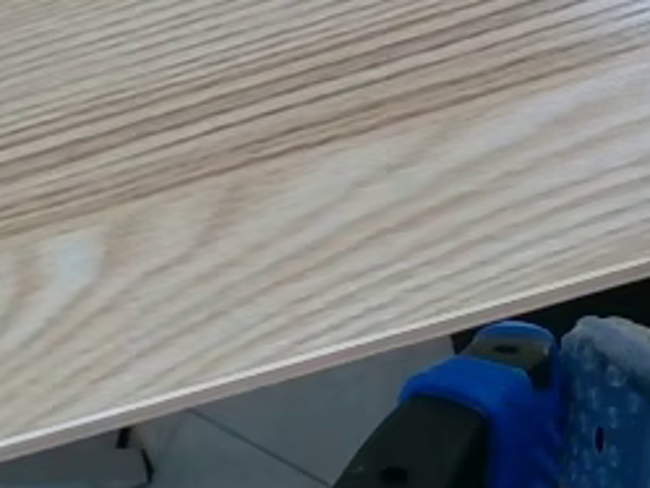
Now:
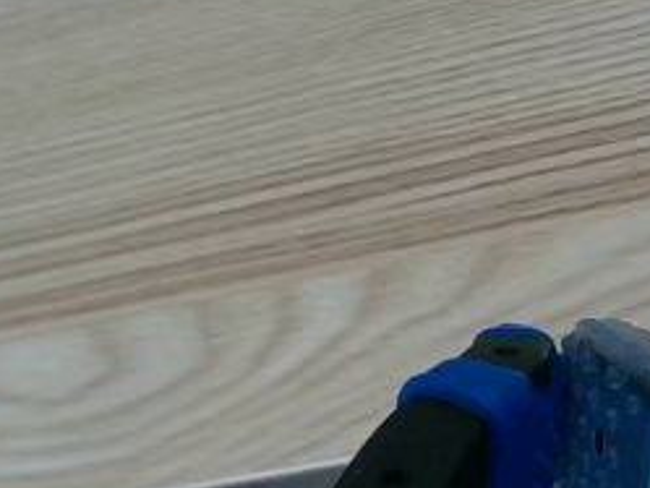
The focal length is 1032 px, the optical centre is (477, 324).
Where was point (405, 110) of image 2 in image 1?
[136, 61]
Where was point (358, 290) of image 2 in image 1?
[100, 244]
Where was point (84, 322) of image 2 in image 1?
out of view
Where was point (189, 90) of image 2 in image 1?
out of view
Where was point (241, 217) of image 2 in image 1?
out of view
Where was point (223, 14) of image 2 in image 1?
out of view
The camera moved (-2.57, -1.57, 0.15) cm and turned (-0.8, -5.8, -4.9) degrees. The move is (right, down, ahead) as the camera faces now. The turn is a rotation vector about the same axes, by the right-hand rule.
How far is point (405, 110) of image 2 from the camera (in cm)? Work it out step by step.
Match in image 1: (136, 61)
Lens distortion: small
With the camera's turn undone = (136, 61) rotated by (0.8, 5.8, 4.9) degrees = (271, 30)
Parallax in x = 271 - 405 = -134 px
Pixels from centre = 271 - 477 = -206 px
Depth = (focal length × move right - pixels from centre × move ahead) / parallax = (1032 × (-2.57) - (-206) × 0.15) / (-134) = (-2652.24 - (-30.9)) / (-134) = -2621.34 / (-134) = 19.6 cm
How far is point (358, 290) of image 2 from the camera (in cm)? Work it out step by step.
Match in image 1: (100, 244)
Lens distortion: small
With the camera's turn undone = (100, 244) rotated by (0.8, 5.8, 4.9) degrees = (222, 206)
Parallax in x = 222 - 358 = -136 px
Pixels from centre = 222 - 477 = -255 px
Depth = (focal length × move right - pixels from centre × move ahead) / parallax = (1032 × (-2.57) - (-255) × 0.15) / (-136) = (-2652.24 - (-38.25)) / (-136) = -2613.99 / (-136) = 19.2 cm
